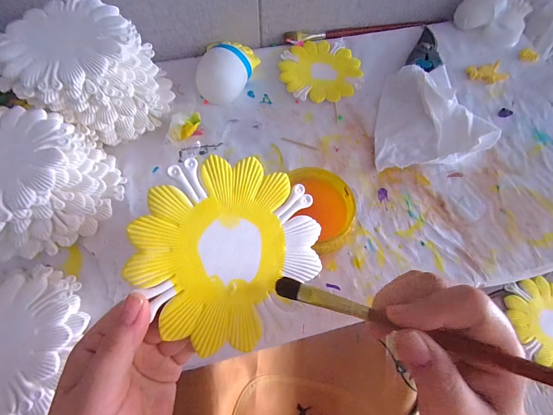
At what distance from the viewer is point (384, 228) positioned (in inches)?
13.39

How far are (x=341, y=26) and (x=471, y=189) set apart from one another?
0.34 m

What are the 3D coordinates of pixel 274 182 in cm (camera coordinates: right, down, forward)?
(-0.2, -1.9, 20.5)

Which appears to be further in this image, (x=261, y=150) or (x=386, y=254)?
(x=261, y=150)

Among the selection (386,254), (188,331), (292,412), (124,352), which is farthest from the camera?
(292,412)

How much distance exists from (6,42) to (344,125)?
0.39 metres

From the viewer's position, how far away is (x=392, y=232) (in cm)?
33.7

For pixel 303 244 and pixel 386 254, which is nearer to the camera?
pixel 303 244

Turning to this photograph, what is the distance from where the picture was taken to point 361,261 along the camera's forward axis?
323 millimetres

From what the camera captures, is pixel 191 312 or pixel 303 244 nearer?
pixel 191 312

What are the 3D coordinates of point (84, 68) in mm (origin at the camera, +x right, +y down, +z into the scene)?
(-190, -138, 276)

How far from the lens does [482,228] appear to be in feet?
1.11

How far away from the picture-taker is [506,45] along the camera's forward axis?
1.492ft

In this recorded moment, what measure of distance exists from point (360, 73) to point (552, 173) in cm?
28.9

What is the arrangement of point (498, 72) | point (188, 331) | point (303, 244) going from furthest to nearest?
point (498, 72), point (303, 244), point (188, 331)

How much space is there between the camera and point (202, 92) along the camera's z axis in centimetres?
41.0

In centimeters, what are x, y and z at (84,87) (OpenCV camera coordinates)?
(-19.7, -12.2, 28.5)

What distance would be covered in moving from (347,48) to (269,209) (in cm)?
38.5

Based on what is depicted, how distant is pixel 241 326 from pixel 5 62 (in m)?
0.34

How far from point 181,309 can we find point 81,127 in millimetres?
276

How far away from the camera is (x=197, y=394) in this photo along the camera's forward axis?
1.087 feet

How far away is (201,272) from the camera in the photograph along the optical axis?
0.18 metres

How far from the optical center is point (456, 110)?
14.43 inches
